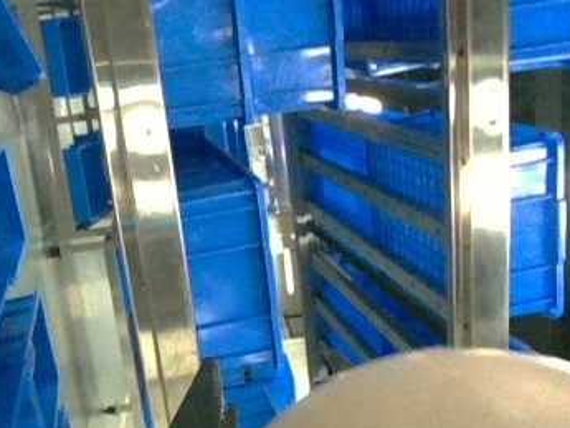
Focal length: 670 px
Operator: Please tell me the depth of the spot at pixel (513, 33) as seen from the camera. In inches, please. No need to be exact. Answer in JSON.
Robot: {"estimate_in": 45}
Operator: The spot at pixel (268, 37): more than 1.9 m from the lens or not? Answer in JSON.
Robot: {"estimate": false}
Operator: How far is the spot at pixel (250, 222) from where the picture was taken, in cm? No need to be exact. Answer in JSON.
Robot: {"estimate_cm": 117}
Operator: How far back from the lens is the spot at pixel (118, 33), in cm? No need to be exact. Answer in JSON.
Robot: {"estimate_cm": 102}
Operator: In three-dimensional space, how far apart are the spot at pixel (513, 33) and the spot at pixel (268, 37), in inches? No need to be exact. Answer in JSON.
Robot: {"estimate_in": 16}
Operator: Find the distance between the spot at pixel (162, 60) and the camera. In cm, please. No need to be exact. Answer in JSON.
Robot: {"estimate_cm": 108}
